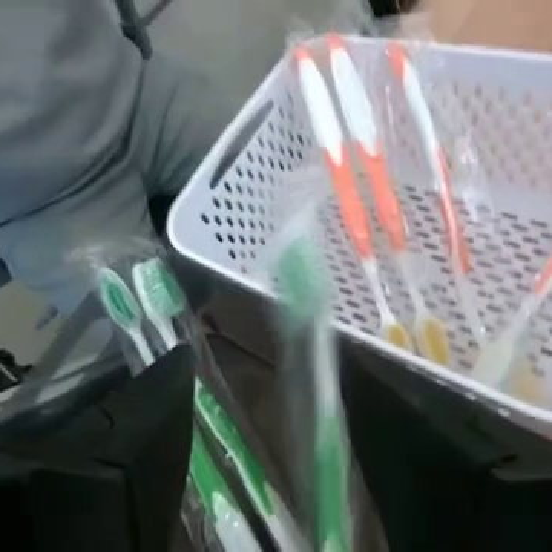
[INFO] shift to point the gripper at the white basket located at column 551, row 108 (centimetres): right by 13.9 and up by 5.0
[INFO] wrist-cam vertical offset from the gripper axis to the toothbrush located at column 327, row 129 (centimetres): up by 3.8
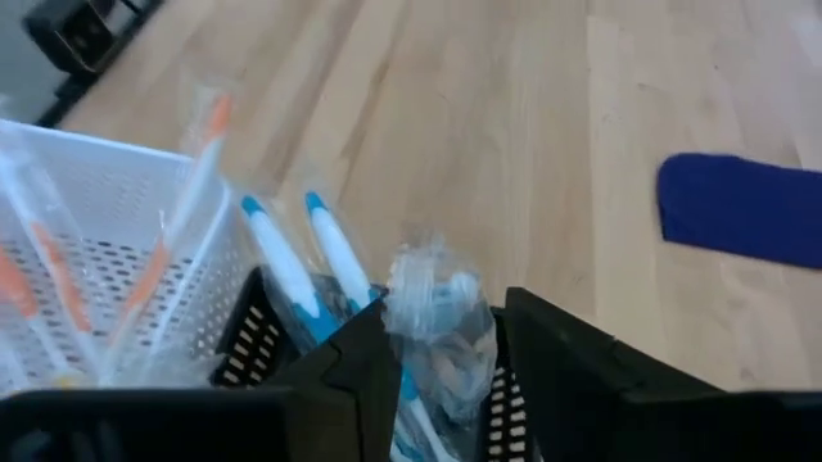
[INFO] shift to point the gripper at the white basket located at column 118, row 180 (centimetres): left by 17.4 and up by 0.3
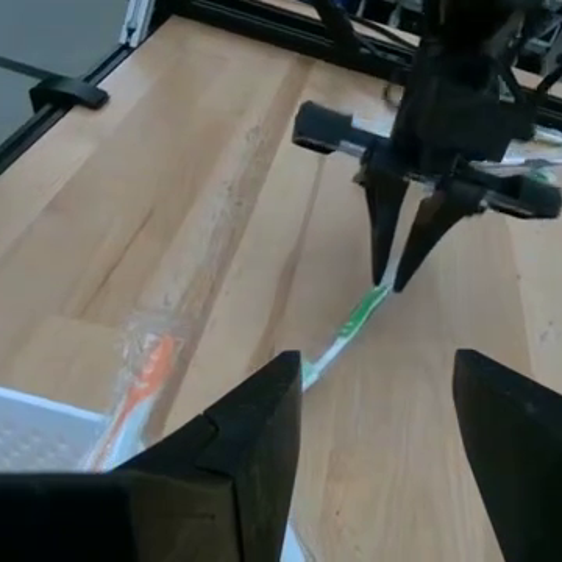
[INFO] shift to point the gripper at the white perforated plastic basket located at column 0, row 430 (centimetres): left by 13.8 and down by 6.6
